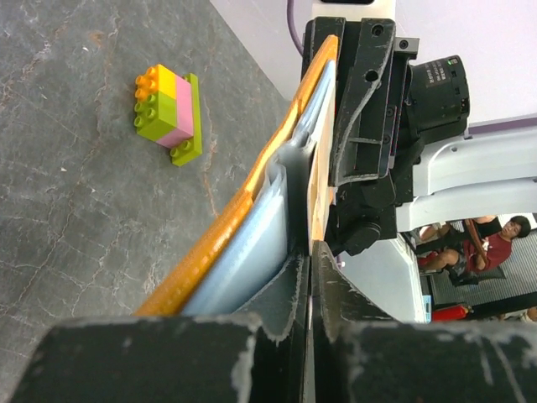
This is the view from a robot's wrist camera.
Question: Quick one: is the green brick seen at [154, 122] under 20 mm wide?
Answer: no

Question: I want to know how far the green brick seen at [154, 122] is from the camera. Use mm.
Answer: From the viewpoint of this photo, the green brick seen at [154, 122] is 315 mm away.

